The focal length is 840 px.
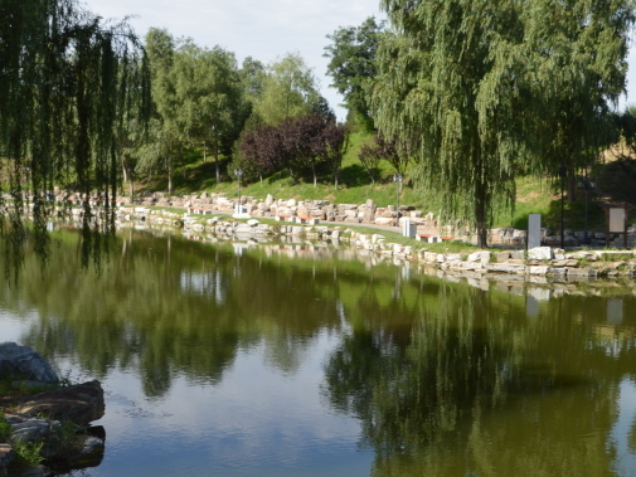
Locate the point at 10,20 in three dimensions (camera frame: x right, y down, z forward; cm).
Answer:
(-407, -292, 1159)

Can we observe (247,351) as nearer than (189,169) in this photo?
Yes

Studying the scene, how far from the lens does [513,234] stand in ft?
109

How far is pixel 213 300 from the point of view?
24.3 meters

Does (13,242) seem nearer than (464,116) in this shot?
Yes

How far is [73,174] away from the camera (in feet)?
45.9

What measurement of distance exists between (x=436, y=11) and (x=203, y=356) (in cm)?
1624

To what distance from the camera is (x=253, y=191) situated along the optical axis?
53.6m

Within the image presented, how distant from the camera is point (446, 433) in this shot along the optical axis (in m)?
12.7

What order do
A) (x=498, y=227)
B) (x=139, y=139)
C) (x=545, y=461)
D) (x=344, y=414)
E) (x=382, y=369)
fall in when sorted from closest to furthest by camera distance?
1. (x=545, y=461)
2. (x=344, y=414)
3. (x=382, y=369)
4. (x=498, y=227)
5. (x=139, y=139)

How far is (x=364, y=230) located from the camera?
40140 mm

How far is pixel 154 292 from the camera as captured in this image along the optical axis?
82.9ft

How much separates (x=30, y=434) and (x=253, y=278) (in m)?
17.4

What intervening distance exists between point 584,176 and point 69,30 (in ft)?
93.5

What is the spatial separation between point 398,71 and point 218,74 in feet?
98.5

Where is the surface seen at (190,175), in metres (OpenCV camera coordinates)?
(-9.02, -4.57, 61.60)

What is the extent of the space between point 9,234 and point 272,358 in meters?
6.59

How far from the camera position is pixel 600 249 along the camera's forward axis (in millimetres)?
31008

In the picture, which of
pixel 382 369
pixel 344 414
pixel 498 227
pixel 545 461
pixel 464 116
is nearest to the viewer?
pixel 545 461

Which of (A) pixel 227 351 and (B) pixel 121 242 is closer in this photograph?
(A) pixel 227 351

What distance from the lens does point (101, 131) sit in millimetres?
13688

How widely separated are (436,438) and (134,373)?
6.22 metres

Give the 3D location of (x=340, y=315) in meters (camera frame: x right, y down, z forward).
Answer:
(0.62, 2.01, 22.36)
